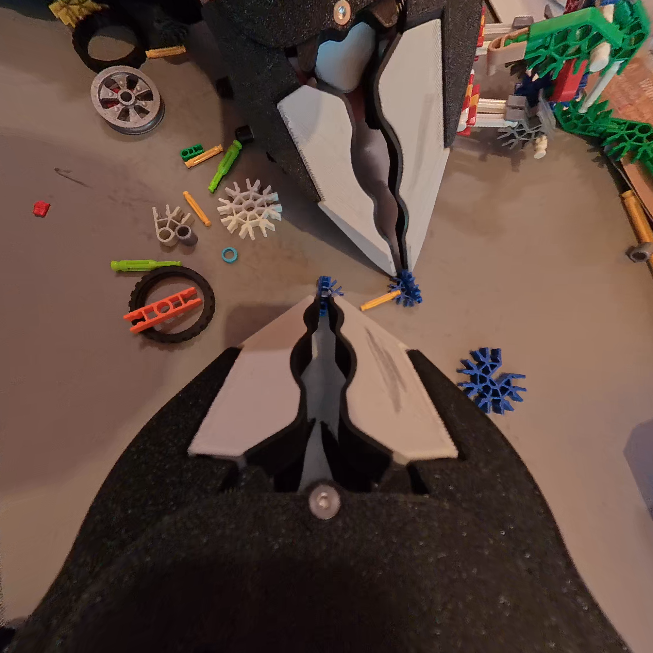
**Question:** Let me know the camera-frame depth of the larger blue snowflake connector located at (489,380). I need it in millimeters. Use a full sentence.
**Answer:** The z-distance from the camera to the larger blue snowflake connector located at (489,380) is 157 mm.

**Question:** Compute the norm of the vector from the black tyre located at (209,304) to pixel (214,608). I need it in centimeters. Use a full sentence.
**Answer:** The actual distance between the black tyre located at (209,304) and pixel (214,608) is close to 13.7 cm.

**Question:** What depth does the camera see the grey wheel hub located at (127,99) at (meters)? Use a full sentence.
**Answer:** The distance from the camera to the grey wheel hub located at (127,99) is 0.175 m.

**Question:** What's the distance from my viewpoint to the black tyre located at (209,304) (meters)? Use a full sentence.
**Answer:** In this image, the depth of the black tyre located at (209,304) is roughly 0.155 m.

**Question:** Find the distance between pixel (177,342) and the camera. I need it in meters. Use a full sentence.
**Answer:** Measured from the camera, pixel (177,342) is 0.153 m away.

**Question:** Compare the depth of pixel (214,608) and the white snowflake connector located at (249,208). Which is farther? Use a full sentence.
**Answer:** Between pixel (214,608) and the white snowflake connector located at (249,208), the greater distance from the camera belongs to the white snowflake connector located at (249,208).

